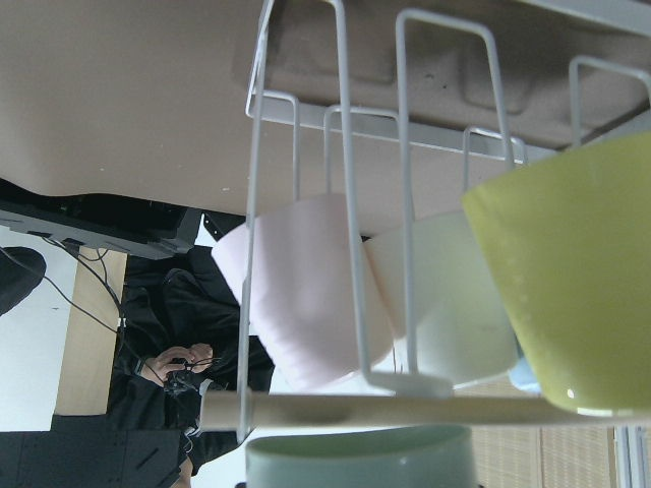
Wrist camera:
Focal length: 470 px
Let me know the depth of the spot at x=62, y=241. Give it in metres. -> about 0.598 metres
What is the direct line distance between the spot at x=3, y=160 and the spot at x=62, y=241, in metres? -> about 0.226 metres
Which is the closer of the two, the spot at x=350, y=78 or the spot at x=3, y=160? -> the spot at x=350, y=78
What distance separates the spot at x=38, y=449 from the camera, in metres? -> about 0.898 metres
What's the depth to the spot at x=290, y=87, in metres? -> about 0.267 metres
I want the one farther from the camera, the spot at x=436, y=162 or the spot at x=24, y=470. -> the spot at x=24, y=470
